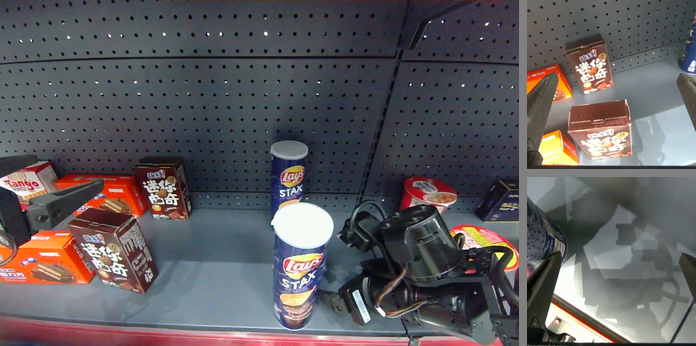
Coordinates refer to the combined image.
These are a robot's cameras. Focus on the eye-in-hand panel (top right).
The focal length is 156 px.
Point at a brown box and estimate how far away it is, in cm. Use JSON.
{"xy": [600, 128], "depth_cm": 21.3}
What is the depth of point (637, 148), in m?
0.337
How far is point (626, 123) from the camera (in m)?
0.210
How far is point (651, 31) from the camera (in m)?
0.405
